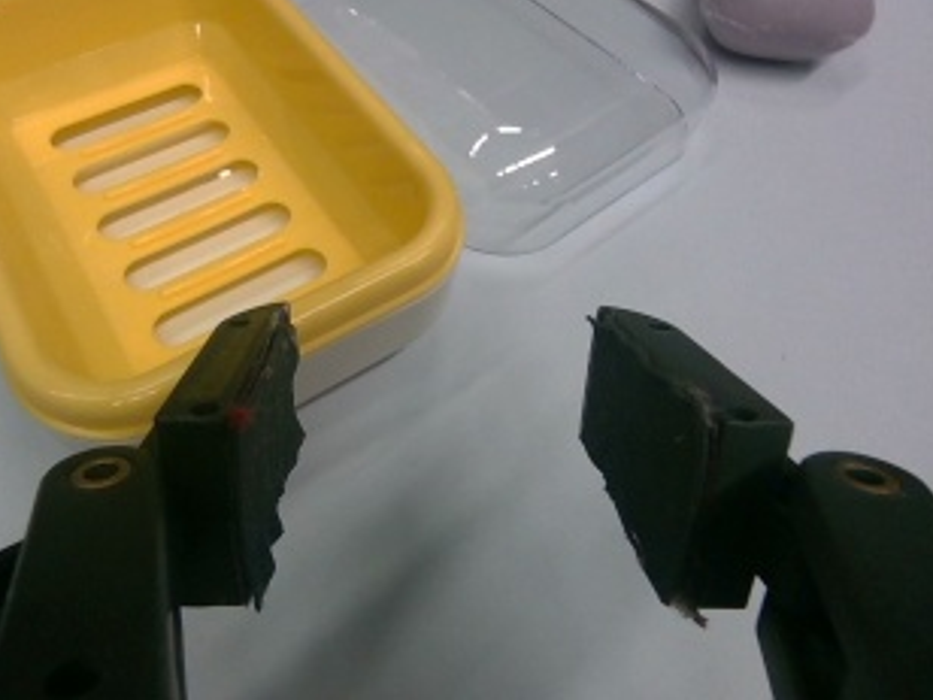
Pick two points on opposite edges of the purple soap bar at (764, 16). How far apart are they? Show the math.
True size ~ 4.9 cm
Endpoints: (704, 16), (870, 16)
Size in pixels = 870 - 704 = 166 px
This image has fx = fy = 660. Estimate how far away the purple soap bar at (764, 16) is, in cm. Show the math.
Distance = focal length * true size / size in pixels = 660 * 4.9 / 166 = 19.5 cm
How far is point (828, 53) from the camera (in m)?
0.20
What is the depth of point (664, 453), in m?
0.08
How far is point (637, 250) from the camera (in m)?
0.18
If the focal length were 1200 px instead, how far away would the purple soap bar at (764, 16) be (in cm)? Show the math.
Distance = focal length * true size / size in pixels = 1200 * 4.9 / 166 = 35.4 cm
